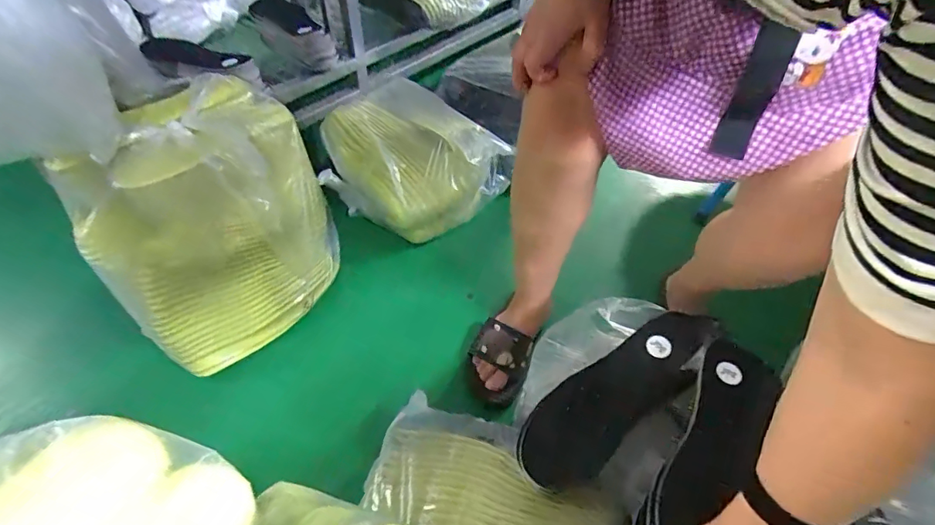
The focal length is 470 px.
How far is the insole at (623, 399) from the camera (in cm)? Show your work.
Edge pixels: (531, 479), (703, 315)
Physical span ≈ 27.8 cm
Span in pixels = sqrt((703 - 531)^2 + (479 - 315)^2) = 238 px
Depth = focal length * physical span / span in pixels = 470 * 27.8 / 238 = 54.9 cm
